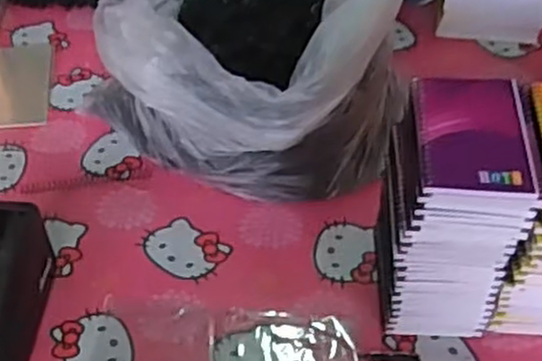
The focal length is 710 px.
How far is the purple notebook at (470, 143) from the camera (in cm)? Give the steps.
Edge pixels: (418, 136), (535, 137)
True size: about 9.0 cm
Apparent size = sqrt((535 - 418)^2 + (137 - 136)^2) = 117 px
Depth = focal length * true size / apparent size = 710 * 9.0 / 117 = 54.6 cm
